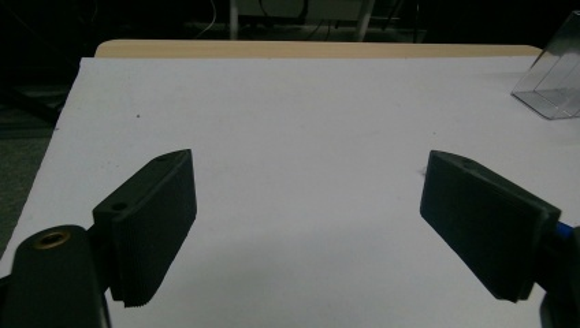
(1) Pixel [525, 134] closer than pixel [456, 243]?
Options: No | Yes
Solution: No
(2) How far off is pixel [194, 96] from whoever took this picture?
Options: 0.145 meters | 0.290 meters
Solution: 0.290 meters
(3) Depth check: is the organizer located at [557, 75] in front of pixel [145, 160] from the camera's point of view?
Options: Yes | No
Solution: No
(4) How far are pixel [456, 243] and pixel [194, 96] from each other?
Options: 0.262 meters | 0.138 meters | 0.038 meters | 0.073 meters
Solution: 0.262 meters
